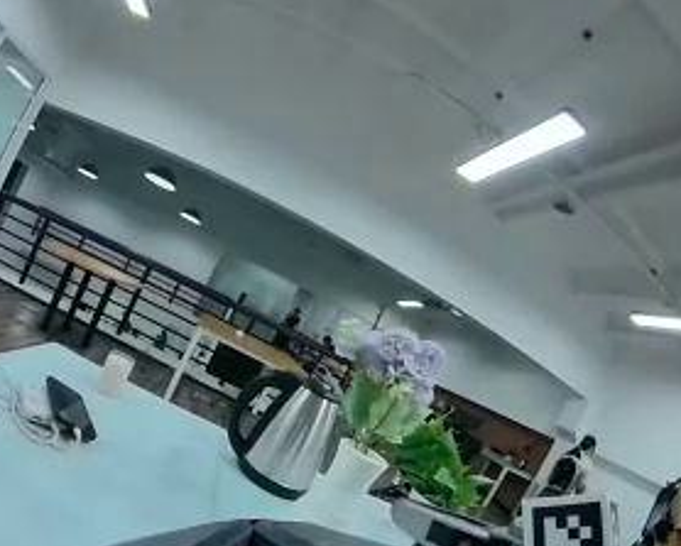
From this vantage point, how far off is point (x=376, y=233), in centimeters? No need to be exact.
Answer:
Around 426 centimeters.
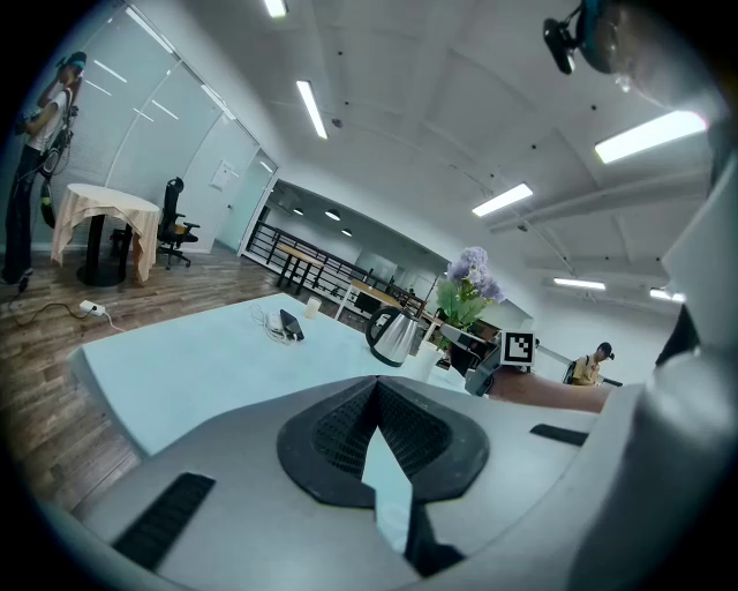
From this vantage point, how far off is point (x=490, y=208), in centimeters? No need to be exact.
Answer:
Around 243 centimeters.
